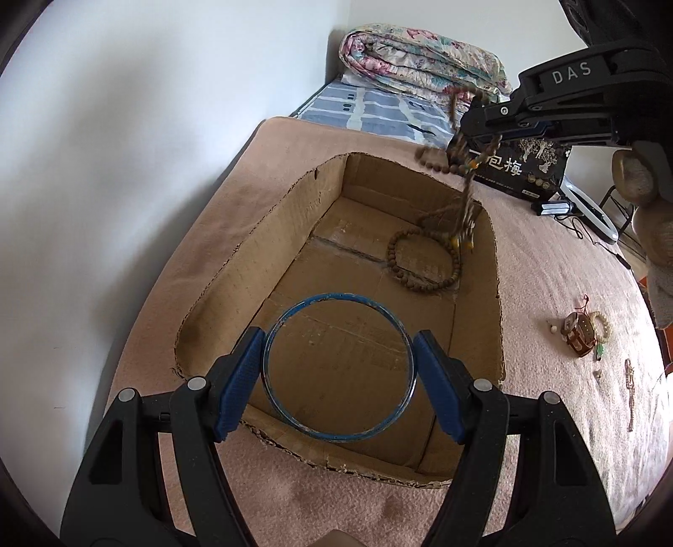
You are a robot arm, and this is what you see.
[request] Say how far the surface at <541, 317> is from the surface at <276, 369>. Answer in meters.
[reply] 0.288 m.
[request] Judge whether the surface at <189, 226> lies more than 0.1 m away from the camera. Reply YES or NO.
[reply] YES.
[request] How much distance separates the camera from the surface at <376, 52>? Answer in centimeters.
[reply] 73.4 cm.
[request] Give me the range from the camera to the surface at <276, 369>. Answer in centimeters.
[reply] 16.8 cm.
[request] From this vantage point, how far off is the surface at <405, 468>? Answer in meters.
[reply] 0.125 m.
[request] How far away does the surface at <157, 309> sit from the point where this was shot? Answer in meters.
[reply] 0.183 m.
